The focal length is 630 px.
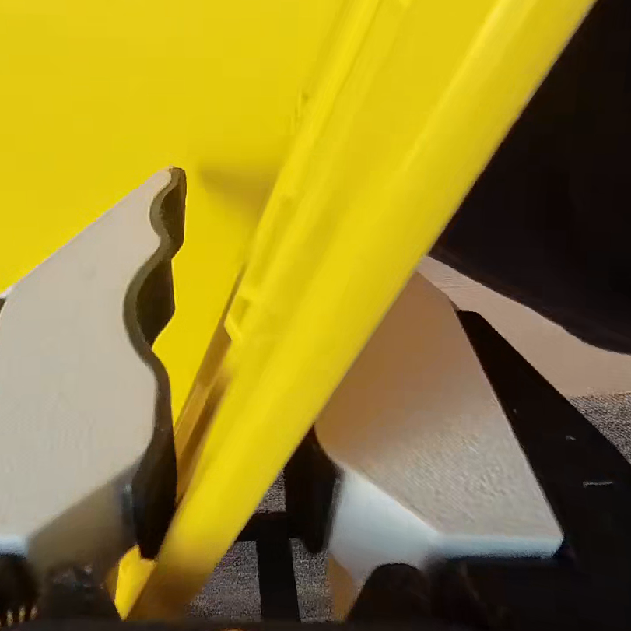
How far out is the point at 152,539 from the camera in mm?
79

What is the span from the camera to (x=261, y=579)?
1.48 meters

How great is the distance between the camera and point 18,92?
15.5 centimetres

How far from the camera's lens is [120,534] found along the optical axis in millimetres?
71

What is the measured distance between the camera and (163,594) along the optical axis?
0.299 feet
